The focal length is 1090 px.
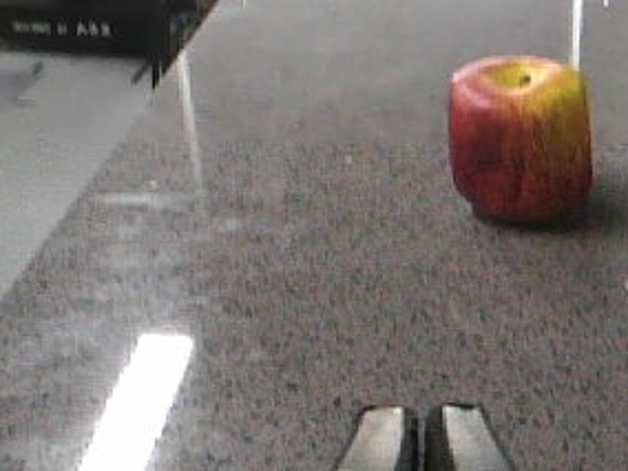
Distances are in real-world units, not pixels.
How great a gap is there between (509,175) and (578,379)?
0.12 metres

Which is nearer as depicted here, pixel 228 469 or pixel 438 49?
pixel 228 469

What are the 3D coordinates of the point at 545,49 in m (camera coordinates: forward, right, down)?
(0.681, 0.146, -0.119)

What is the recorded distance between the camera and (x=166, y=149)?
0.57 m

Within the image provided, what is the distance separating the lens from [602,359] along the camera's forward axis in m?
0.38

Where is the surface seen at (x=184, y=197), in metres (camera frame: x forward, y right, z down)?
(0.519, -0.060, -0.018)

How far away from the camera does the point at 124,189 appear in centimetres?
53.3

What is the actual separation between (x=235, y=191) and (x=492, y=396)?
0.20m

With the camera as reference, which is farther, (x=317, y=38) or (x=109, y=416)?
(x=317, y=38)

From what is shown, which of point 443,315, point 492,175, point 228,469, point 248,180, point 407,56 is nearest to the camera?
point 228,469

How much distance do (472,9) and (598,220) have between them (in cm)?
32.9

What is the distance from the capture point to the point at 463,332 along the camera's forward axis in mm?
400

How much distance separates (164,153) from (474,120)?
0.18 metres

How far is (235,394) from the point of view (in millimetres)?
378

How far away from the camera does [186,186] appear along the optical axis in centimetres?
53.1

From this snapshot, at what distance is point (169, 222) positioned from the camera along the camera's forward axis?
50.0 centimetres

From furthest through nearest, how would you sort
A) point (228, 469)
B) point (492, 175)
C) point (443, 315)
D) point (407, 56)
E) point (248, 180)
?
point (407, 56) → point (248, 180) → point (492, 175) → point (443, 315) → point (228, 469)

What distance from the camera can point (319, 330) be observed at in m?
0.41

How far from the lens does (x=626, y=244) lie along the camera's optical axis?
449 millimetres

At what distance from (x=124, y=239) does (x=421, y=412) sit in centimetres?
18.1

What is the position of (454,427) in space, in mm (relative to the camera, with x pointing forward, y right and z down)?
(117, 15, 21)

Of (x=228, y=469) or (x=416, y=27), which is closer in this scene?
(x=228, y=469)

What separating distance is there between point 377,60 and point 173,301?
29.1cm
